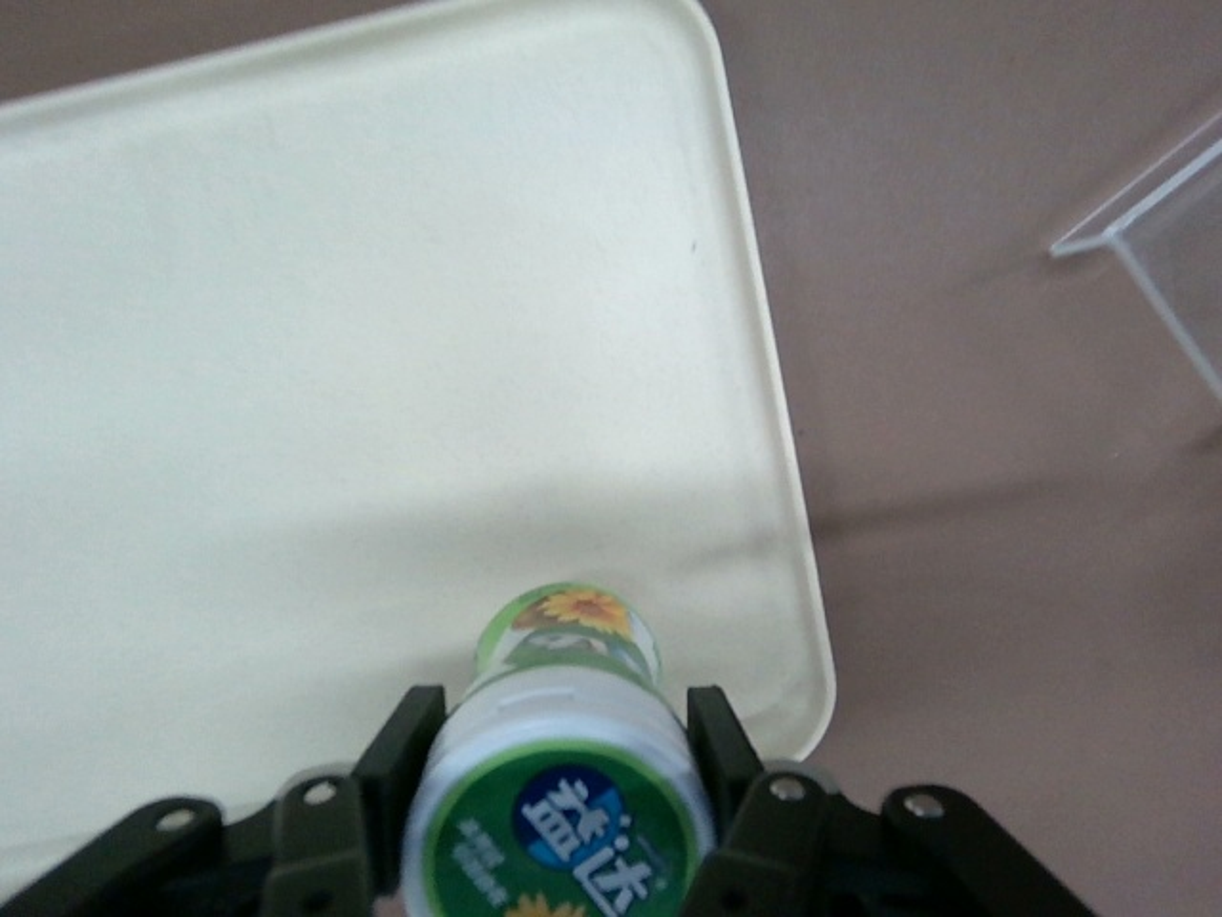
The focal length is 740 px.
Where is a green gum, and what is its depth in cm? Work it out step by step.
Pixel: (560, 767)
Endpoints: (430, 749), (690, 749)
Apparent size = 690 - 430 = 260 px
True size ≈ 4.3 cm
Distance = focal length · true size / apparent size = 740 · 4.3 / 260 = 12.2 cm
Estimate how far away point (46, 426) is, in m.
0.251
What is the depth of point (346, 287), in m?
0.244
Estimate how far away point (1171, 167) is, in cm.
23.5
